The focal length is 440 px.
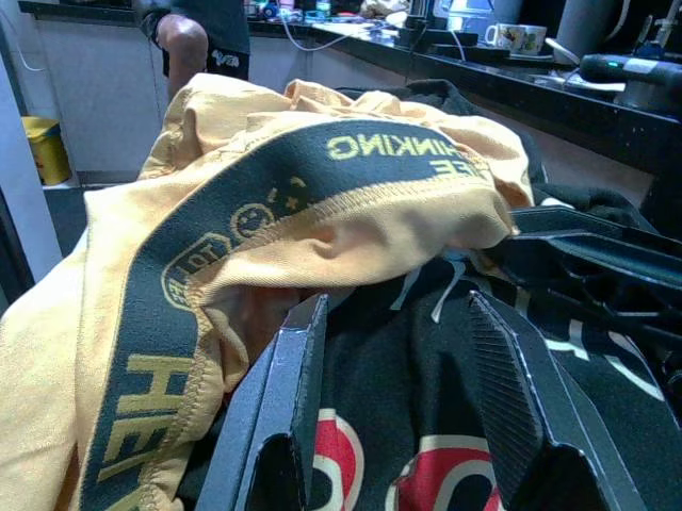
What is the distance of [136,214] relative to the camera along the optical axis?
0.513ft

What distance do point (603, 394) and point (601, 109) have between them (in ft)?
1.64

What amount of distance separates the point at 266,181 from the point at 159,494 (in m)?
0.09

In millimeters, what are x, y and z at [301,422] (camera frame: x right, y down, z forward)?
(-7, 27, 70)

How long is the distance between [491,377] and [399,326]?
0.05m

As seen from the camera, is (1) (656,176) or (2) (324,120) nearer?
(2) (324,120)

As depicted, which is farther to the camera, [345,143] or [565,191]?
[565,191]

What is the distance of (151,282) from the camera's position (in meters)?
0.13

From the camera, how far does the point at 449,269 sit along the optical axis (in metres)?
0.15

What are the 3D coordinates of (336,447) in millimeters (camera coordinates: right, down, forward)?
(-3, 52, 118)

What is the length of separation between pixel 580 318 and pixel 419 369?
0.192 feet

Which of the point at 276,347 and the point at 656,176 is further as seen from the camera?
the point at 656,176

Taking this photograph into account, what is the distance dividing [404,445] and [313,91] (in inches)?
7.65

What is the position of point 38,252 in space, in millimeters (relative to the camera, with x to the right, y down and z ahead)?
(-725, -3, 1025)

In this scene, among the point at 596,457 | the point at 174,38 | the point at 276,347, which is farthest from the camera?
the point at 174,38

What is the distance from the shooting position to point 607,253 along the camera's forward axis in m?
0.14

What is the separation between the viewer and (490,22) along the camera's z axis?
1.07 metres

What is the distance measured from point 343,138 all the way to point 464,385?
0.08 metres

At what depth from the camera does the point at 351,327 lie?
137 mm

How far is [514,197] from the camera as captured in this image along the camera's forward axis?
168mm

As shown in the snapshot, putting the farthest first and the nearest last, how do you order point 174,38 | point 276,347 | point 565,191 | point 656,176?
point 174,38, point 656,176, point 565,191, point 276,347

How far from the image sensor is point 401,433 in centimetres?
12.2

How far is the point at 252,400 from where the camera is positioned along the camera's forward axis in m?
0.07
